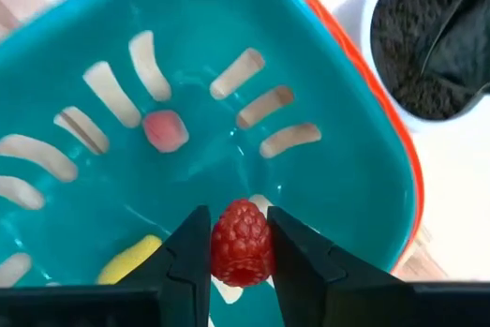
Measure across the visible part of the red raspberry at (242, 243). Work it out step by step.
Real span ≈ 2.8 cm
Edge pixels: (242, 199), (242, 288)
Span in the image = 288 - 199 = 89 px
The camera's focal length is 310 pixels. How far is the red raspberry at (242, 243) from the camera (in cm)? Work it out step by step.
Depth = focal length * real span / span in the image = 310 * 2.8 / 89 = 9.8 cm
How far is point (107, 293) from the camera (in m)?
0.036
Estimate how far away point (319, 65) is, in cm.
15.2
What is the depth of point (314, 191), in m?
0.201
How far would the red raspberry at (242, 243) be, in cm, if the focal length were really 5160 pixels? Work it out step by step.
Depth = focal length * real span / span in the image = 5160 * 2.8 / 89 = 162.3 cm
